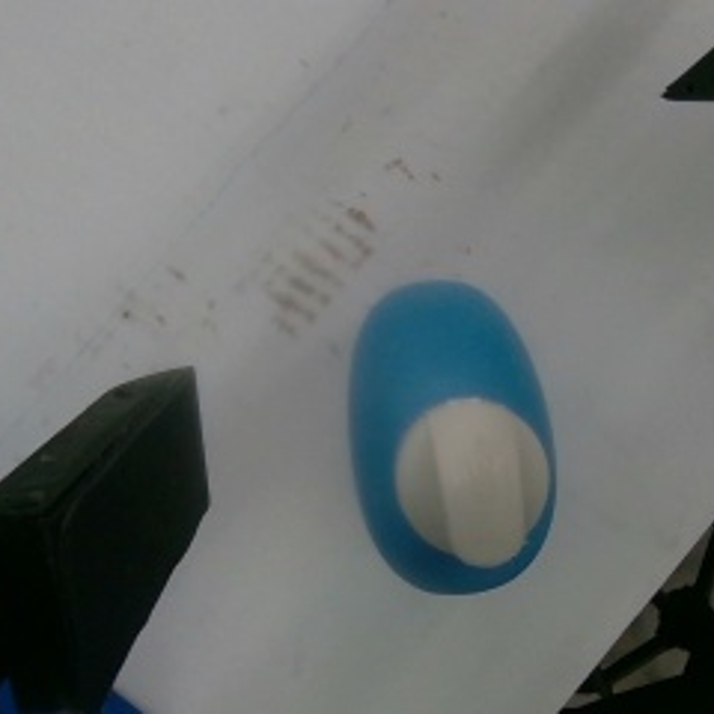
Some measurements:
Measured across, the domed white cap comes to 0.032 meters.
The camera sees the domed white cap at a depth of 0.128 meters.
